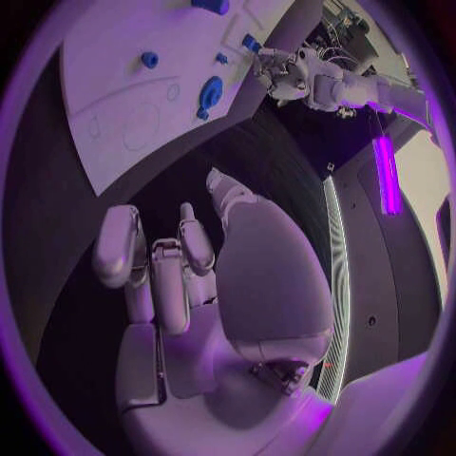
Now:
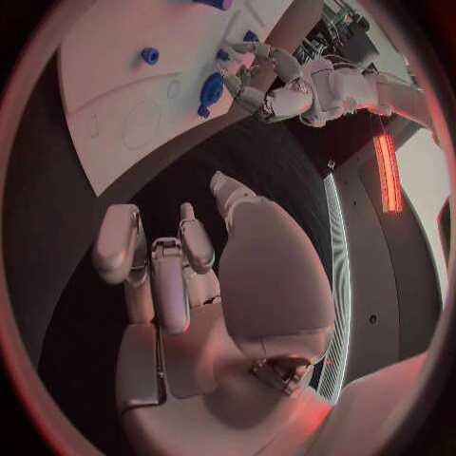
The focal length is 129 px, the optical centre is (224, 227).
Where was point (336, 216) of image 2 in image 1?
[335, 217]
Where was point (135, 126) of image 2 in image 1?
[136, 128]
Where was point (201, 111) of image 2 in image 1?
[201, 113]
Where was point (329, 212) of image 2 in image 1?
[328, 213]
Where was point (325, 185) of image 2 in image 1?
[324, 187]
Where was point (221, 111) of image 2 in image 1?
[221, 113]
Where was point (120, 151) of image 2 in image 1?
[121, 152]
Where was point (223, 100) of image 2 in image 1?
[223, 102]
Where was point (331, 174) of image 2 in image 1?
[330, 176]
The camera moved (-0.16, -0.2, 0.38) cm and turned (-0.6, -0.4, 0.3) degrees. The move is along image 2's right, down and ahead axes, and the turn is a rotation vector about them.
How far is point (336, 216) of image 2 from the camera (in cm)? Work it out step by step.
In image 1: (335, 217)
Lens distortion: too large to triangulate
Depth by eye ≈ 146.5 cm
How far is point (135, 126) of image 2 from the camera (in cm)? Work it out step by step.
In image 1: (136, 128)
Lens distortion: too large to triangulate
Depth by eye ≈ 12.4 cm
